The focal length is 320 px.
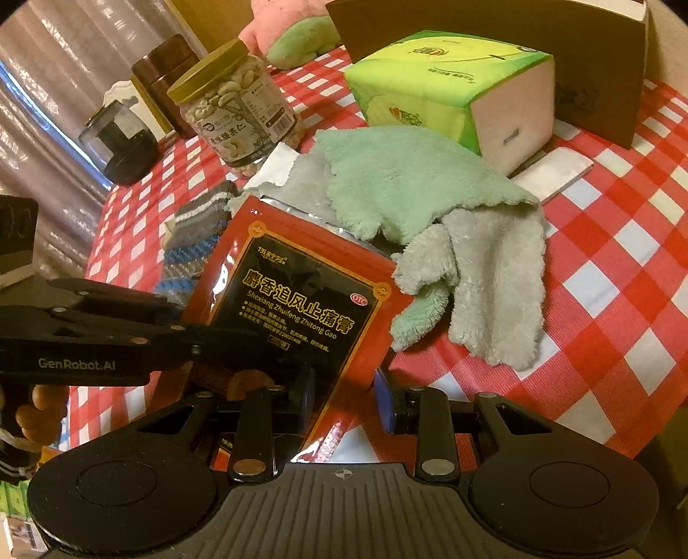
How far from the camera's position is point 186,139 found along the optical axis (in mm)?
490

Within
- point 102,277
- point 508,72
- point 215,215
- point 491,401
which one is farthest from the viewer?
point 102,277

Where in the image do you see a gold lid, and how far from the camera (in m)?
(208,70), 0.214 m

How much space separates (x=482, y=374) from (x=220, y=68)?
1.022ft

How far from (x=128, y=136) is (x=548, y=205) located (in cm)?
65.9

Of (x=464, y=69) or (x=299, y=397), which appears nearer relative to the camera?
(x=299, y=397)

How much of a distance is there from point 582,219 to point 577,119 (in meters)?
0.114

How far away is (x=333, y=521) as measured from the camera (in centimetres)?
4.2

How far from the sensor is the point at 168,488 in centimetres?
4.5

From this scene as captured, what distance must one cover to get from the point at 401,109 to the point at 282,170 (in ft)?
0.458

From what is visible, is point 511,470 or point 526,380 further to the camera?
point 526,380

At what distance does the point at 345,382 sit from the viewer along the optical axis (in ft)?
0.492

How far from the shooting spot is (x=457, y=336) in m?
0.144

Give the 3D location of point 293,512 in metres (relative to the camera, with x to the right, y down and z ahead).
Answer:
(-0.008, 0.035, 0.044)

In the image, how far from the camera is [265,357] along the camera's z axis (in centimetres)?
15.4

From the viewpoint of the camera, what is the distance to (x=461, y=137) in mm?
161

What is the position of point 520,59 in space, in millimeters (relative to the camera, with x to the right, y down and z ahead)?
(106, -143, 131)

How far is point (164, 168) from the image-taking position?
1.516 feet
